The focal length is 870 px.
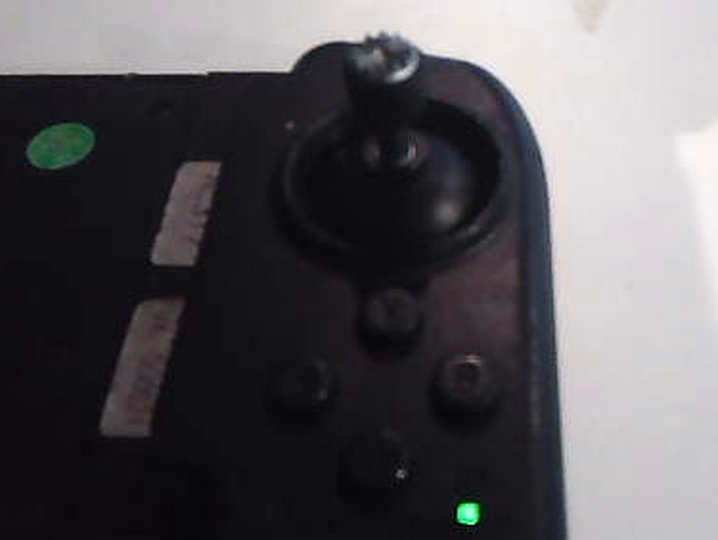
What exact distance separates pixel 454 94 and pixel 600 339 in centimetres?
5.3

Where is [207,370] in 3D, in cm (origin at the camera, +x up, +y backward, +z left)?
(-1.1, -9.5, 1.6)

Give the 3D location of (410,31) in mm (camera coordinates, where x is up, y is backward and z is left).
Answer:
(50, -180, -11)

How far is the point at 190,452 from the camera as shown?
90mm

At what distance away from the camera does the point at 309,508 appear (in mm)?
84

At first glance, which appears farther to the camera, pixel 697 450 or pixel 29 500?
pixel 697 450

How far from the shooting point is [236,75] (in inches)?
5.53

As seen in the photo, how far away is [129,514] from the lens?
0.097 metres

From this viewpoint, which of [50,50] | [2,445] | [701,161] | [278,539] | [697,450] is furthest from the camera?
[50,50]

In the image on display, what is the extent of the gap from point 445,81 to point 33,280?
0.060 m

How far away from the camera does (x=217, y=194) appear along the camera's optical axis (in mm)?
111

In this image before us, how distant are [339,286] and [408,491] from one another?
0.025 metres

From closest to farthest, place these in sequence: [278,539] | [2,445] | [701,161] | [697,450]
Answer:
[278,539] < [2,445] < [697,450] < [701,161]

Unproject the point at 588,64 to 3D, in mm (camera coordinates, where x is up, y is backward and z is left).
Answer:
(42, -171, -46)

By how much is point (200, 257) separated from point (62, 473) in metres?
0.028

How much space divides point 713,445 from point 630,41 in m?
0.085

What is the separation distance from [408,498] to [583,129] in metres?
0.102

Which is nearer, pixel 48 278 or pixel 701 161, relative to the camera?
pixel 48 278

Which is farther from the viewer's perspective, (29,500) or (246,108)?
(246,108)

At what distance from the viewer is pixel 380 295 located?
0.310 feet

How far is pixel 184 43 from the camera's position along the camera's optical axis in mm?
184

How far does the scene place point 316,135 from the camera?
0.109 m

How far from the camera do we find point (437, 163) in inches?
4.11
